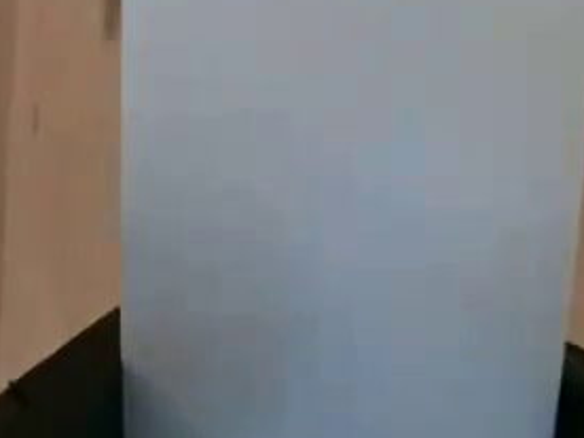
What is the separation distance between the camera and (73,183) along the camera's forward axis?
147mm

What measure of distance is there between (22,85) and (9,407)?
9.5cm

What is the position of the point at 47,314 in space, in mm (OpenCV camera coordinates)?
(-54, 21, 148)

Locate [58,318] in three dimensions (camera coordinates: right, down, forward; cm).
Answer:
(-5.2, 2.2, 14.9)

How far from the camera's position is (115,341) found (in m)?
0.083

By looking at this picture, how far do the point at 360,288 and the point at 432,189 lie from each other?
0.013m

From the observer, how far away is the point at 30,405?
0.067 m

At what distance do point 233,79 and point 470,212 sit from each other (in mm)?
28

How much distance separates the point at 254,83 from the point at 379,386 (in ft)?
0.112

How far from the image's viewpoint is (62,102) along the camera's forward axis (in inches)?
5.72

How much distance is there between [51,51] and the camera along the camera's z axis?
14.4cm

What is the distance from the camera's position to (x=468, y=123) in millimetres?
69

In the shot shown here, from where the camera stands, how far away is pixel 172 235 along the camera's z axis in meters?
0.072

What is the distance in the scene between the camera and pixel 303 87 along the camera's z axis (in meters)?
0.069

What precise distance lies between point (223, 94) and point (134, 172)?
0.012 meters

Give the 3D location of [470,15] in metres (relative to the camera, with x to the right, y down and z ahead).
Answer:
(0.017, -0.020, 0.068)

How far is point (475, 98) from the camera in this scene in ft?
0.226
